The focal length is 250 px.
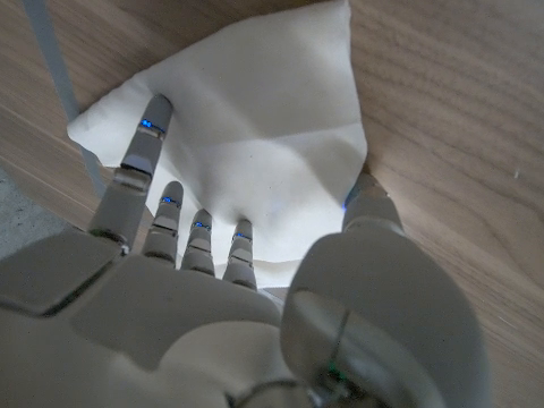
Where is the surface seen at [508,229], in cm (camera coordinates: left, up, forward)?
(-10.8, -1.1, 12.6)

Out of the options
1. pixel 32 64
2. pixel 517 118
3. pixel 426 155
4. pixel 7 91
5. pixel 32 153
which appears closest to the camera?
pixel 517 118

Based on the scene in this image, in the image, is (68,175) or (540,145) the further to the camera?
(68,175)

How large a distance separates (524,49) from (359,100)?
46 mm

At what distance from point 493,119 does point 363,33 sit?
0.179 feet

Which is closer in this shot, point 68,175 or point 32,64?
point 32,64

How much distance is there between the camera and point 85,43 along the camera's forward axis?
0.451ft

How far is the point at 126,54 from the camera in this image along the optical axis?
5.22 inches

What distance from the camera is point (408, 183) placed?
129mm

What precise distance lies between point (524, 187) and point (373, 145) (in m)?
0.058

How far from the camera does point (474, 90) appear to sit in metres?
0.094

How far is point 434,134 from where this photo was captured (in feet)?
0.356

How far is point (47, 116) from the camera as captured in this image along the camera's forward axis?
0.664 ft

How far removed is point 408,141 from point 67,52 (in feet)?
0.648

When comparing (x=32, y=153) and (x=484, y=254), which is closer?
(x=484, y=254)

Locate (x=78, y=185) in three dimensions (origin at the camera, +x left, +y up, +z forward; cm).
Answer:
(23.8, 2.1, 28.8)

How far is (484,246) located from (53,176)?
1.375 ft

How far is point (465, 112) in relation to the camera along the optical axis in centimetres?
9.9

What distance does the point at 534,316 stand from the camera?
16.1cm

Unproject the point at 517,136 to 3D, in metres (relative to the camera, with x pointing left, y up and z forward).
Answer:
(-0.087, 0.022, 0.099)

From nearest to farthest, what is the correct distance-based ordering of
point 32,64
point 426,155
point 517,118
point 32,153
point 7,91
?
point 517,118
point 426,155
point 32,64
point 7,91
point 32,153

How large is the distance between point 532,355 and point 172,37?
0.951 ft

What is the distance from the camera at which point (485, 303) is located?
168 mm
